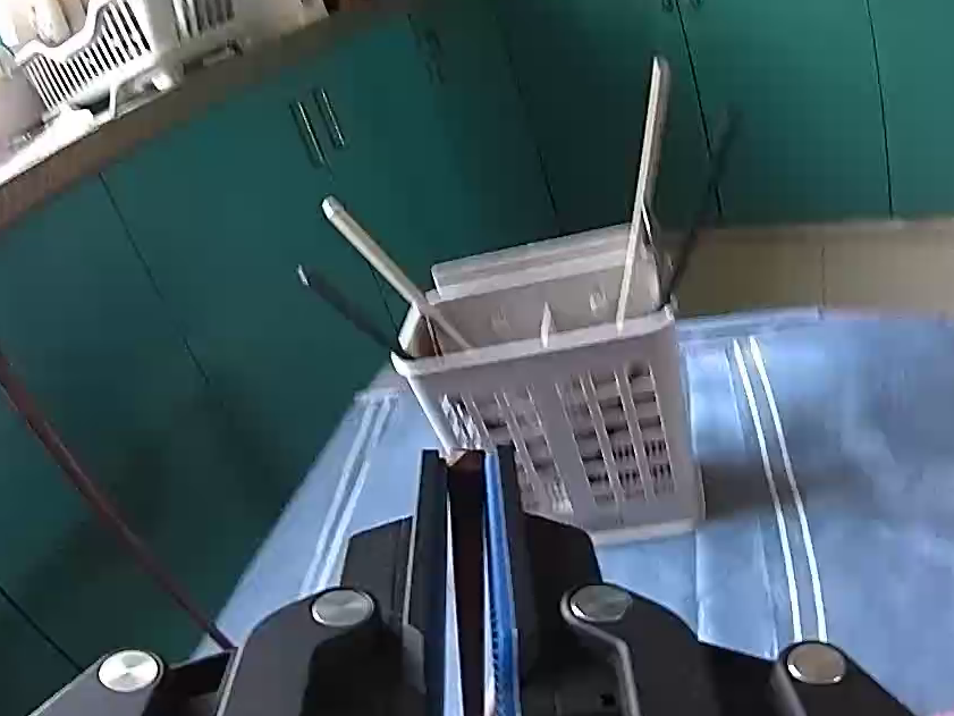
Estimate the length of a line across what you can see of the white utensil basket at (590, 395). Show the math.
Actual span ≈ 13.7 cm
Edges: (428, 419), (683, 373)
Span in pixels = √((683 − 428)² + (419 − 373)²) = 259 px
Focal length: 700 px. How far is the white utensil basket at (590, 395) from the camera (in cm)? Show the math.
Distance from the camera = focal length × actual span ÷ span in pixels = 700 × 13.7 ÷ 259 = 37.0 cm
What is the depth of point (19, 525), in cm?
58.0
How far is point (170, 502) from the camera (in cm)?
75.4
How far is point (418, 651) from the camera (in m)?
0.081
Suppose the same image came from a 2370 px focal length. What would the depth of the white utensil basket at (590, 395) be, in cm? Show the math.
Distance from the camera = focal length × actual span ÷ span in pixels = 2370 × 13.7 ÷ 259 = 125.4 cm
